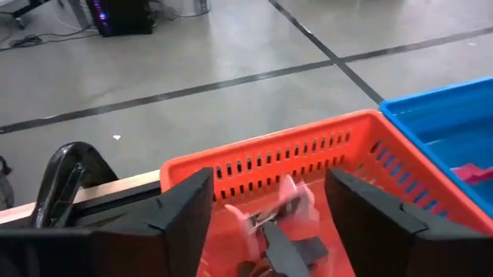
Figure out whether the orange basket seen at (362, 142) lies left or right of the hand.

Hmm, right.

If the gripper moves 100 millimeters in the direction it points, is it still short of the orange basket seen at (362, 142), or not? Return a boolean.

False

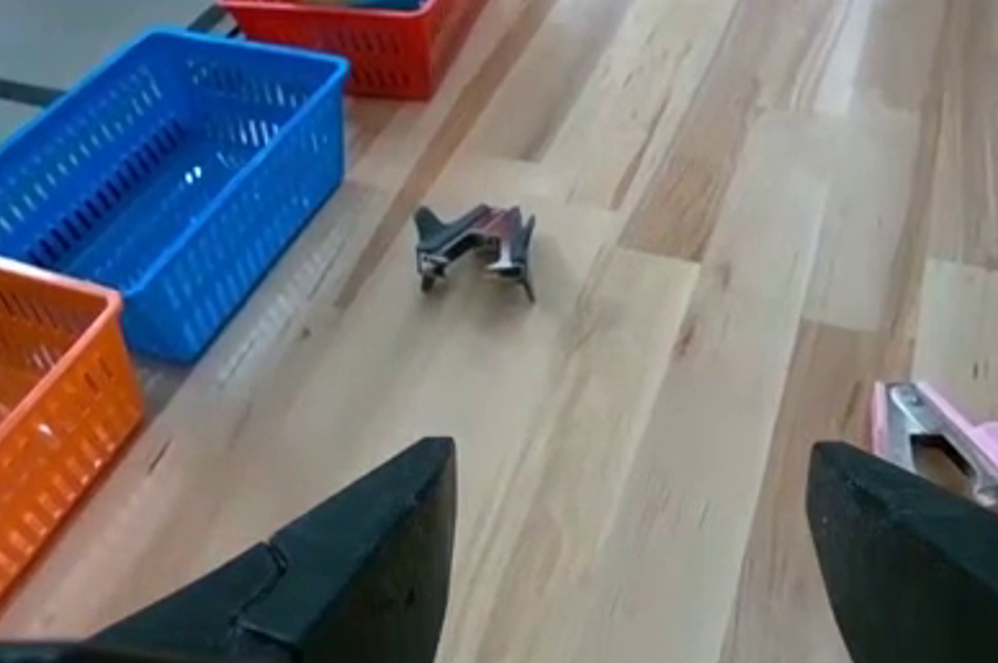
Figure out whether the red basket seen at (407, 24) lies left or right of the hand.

Hmm, left.

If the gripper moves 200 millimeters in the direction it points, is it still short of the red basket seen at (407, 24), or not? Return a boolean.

True

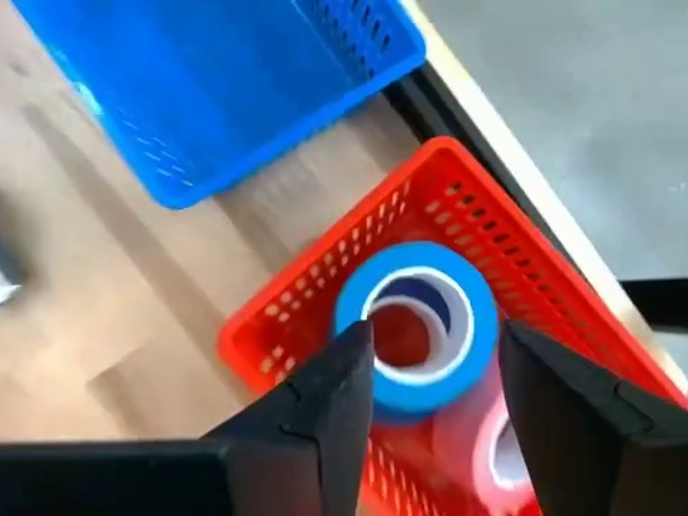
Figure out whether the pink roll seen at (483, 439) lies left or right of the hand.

Hmm, right.

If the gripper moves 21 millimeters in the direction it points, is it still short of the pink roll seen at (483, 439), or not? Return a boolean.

True

